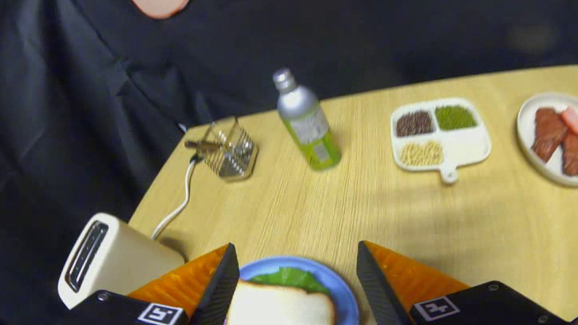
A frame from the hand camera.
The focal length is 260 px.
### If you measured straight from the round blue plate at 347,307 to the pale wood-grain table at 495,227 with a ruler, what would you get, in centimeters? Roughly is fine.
roughly 21 centimeters

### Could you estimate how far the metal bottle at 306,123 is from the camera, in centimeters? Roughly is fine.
roughly 37 centimeters

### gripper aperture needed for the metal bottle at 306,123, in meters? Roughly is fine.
roughly 0.06 meters

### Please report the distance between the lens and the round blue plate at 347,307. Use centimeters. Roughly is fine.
roughly 23 centimeters

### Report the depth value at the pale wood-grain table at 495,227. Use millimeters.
roughly 232 millimeters

